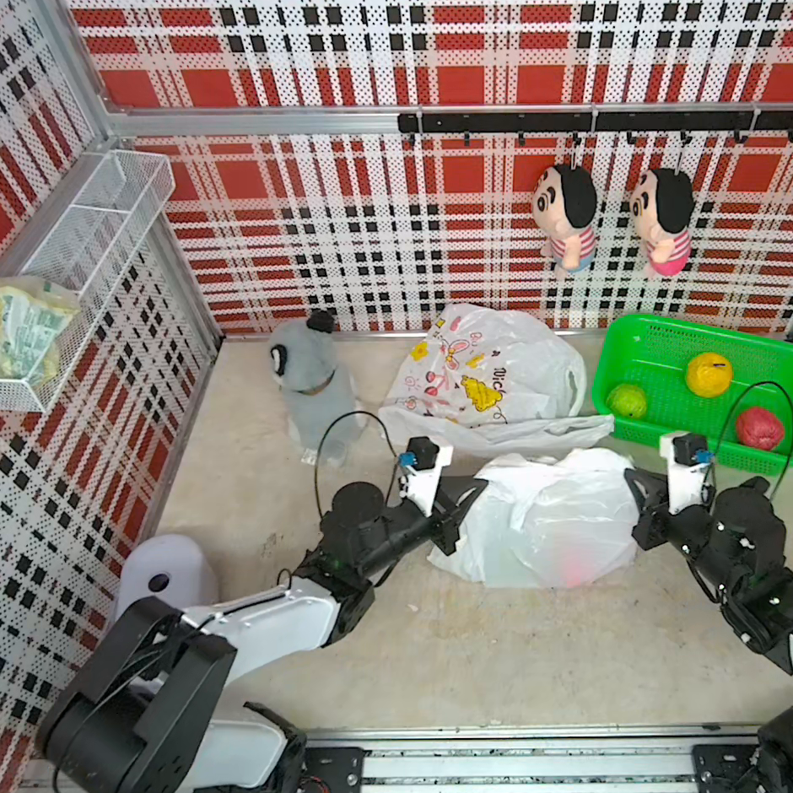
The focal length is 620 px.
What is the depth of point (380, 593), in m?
0.91
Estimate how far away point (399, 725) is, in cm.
79.7
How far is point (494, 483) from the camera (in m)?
0.80
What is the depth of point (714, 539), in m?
0.64
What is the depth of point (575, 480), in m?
0.82
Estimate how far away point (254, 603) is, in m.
0.55
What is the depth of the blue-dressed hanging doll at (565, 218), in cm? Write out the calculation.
Real span ≈ 16.0 cm
Edges: (565, 165), (565, 272)
Span in pixels = 272 - 165 = 107 px
Depth = focal length · real span / span in pixels = 620 · 16.0 / 107 = 92.7 cm
